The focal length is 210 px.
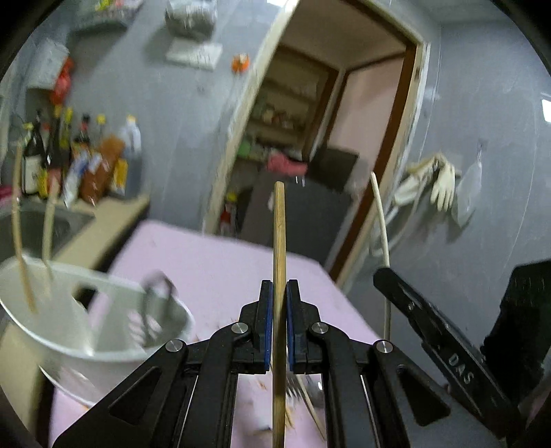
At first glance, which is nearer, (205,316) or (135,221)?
(205,316)

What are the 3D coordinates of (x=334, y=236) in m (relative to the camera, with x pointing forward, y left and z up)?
(1.385, -0.388, -0.028)

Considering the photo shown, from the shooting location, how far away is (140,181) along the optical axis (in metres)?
0.583

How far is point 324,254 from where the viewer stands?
4.654 ft

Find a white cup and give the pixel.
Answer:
[103,331]

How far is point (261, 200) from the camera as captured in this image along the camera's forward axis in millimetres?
1388

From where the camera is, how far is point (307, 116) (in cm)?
188.0

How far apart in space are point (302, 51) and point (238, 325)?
226.3 cm

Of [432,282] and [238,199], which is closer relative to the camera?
[432,282]

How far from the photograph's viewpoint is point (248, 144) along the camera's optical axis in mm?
1732

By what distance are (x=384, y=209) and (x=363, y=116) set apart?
34.21 inches

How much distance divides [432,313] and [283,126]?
206.3cm

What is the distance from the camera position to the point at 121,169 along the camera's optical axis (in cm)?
46.3

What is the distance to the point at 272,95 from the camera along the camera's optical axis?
1715 millimetres

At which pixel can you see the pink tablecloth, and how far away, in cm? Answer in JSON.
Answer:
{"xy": [220, 262], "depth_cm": 42.2}

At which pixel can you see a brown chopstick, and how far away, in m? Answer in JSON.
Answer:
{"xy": [279, 241], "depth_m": 0.141}

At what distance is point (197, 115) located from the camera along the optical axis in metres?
0.557

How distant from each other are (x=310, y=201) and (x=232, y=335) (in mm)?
1176

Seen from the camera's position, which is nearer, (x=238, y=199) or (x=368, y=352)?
(x=368, y=352)

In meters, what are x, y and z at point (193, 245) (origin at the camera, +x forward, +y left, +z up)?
(0.438, 0.182, -0.028)
